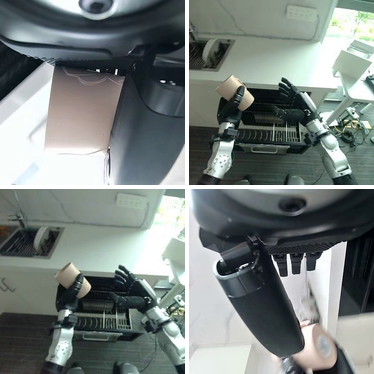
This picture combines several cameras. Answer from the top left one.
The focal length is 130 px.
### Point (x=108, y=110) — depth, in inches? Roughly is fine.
4

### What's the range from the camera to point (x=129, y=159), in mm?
74

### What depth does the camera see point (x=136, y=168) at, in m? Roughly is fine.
0.07

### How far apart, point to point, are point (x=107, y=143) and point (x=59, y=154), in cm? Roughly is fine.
4

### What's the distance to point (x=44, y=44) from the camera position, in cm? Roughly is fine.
6

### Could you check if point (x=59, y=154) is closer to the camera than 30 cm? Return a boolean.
true

